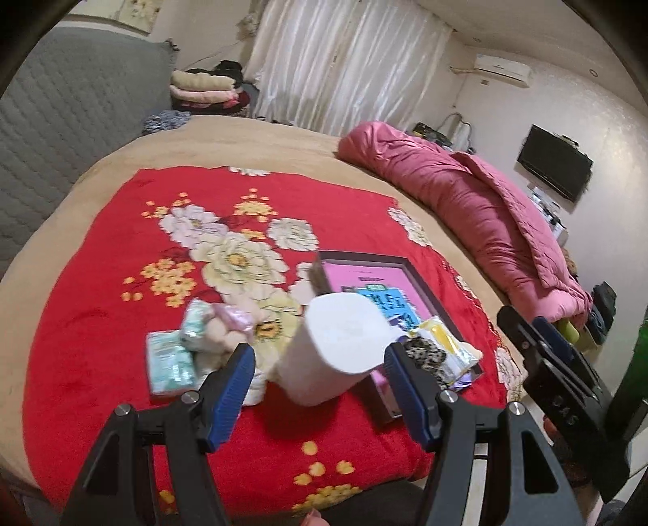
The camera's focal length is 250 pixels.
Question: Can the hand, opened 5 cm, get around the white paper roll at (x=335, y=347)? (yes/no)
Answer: No.

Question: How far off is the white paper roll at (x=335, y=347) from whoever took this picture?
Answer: 0.210 m.

